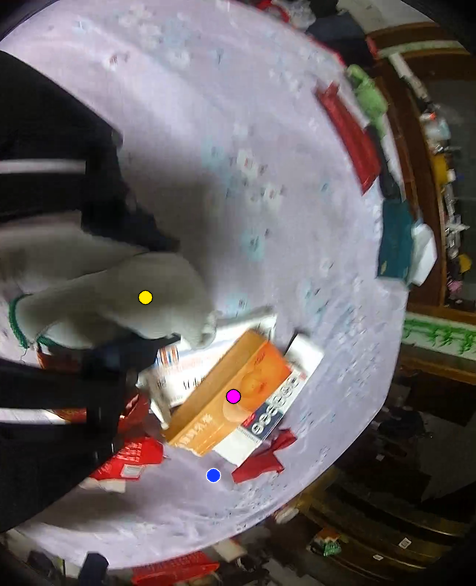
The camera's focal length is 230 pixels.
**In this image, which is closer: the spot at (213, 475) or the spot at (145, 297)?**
spot at (145, 297)

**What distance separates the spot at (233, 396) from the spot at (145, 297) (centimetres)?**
9.3

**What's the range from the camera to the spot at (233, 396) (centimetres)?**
13.9

